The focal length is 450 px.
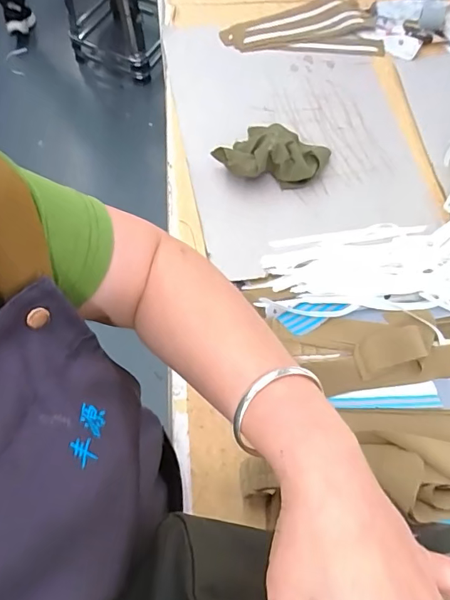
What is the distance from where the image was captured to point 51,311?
0.241 meters

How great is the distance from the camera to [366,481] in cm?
22.6

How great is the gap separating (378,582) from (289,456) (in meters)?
0.065

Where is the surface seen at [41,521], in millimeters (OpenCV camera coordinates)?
(-86, 104, 206)

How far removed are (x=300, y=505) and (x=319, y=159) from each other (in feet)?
1.990

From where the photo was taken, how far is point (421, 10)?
83.1 centimetres

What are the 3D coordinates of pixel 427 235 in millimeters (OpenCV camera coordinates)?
(288, -91, 648)

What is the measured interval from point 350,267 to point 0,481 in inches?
19.77

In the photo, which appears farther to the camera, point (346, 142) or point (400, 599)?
point (346, 142)

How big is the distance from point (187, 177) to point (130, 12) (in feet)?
3.845

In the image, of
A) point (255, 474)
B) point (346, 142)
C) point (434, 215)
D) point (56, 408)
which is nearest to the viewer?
point (56, 408)

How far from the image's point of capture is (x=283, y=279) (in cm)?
62.1

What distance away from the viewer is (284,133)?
70.2 centimetres

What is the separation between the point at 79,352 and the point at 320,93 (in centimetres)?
69.1

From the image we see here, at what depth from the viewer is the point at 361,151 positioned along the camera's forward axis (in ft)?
2.440

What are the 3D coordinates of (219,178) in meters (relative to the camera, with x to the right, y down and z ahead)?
(-0.009, -0.193, 0.722)

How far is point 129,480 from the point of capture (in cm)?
25.8

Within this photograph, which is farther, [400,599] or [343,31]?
[343,31]

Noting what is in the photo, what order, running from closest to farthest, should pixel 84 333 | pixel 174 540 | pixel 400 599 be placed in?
pixel 400 599 < pixel 84 333 < pixel 174 540

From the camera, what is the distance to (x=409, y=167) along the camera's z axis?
2.375ft

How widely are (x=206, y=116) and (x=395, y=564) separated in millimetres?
798

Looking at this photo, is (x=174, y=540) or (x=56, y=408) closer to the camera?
(x=56, y=408)

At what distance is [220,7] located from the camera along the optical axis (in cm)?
90.0
